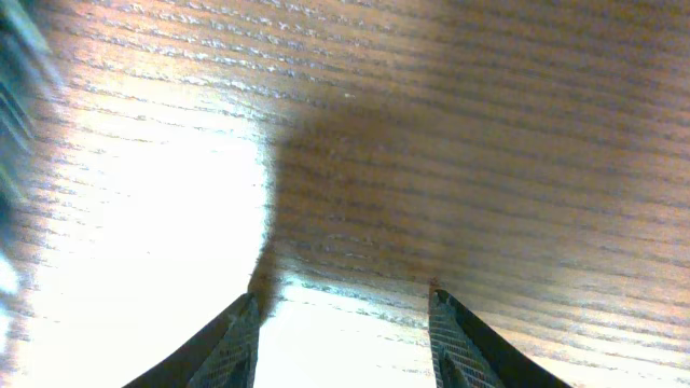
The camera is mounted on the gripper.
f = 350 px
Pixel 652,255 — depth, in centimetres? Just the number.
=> 9.3
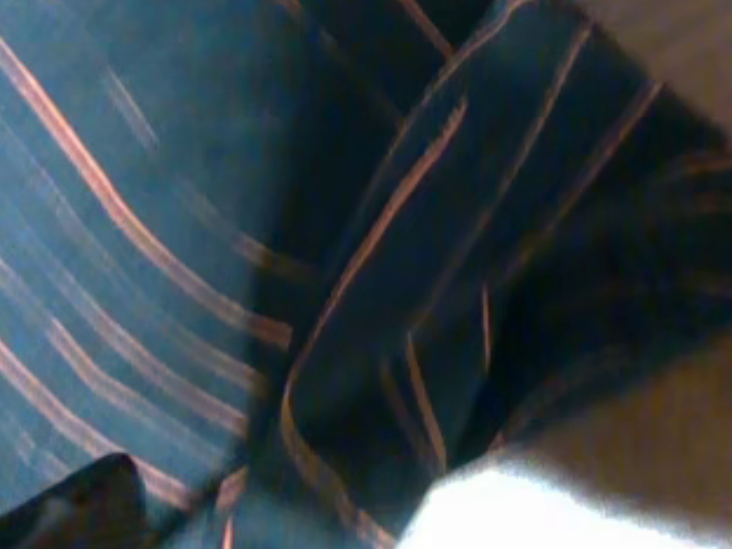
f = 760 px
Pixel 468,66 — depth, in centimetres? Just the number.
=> 11.3
